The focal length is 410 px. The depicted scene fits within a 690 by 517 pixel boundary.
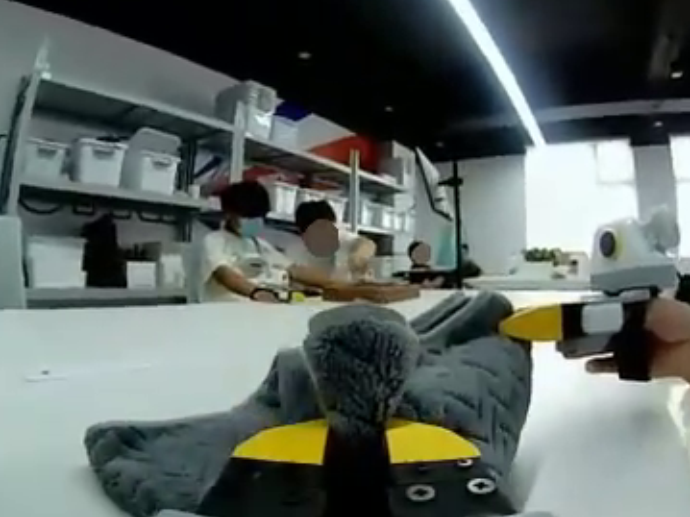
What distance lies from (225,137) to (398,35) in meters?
1.68

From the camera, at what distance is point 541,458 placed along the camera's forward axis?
9.62 inches

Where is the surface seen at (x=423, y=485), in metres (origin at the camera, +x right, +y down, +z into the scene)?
(0.017, 0.048, 0.076)

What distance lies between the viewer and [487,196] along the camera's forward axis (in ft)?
18.50

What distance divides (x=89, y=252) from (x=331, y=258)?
1.49 metres

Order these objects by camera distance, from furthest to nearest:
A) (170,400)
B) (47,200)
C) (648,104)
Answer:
1. (648,104)
2. (47,200)
3. (170,400)

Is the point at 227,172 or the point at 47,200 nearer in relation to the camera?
the point at 47,200

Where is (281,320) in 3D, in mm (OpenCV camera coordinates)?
(-147, 143, 932)

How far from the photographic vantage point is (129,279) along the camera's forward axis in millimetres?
2329

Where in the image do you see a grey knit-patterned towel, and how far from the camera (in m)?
(448,391), 0.177 m

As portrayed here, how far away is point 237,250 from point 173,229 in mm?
1376

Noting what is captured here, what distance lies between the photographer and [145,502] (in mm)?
163

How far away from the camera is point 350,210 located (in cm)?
397.2

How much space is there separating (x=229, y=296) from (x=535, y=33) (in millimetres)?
3296

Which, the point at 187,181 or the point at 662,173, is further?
the point at 662,173

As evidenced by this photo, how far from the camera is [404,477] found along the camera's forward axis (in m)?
0.08

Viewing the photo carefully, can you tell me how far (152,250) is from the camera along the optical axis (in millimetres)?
2605

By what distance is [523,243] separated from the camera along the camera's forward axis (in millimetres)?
5369
